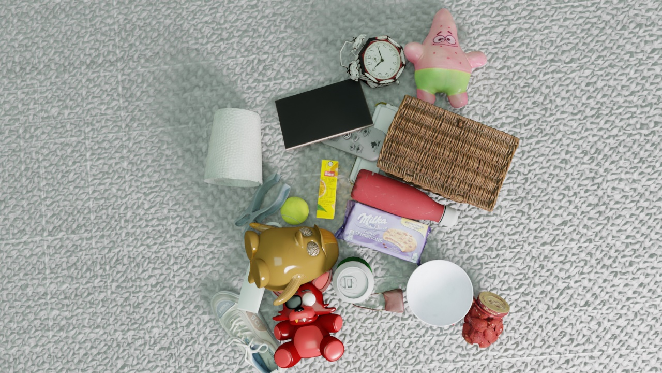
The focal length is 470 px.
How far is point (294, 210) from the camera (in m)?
1.071
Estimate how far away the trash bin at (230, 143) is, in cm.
109.2
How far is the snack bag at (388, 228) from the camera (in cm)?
109.2
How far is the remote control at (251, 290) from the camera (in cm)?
109.3
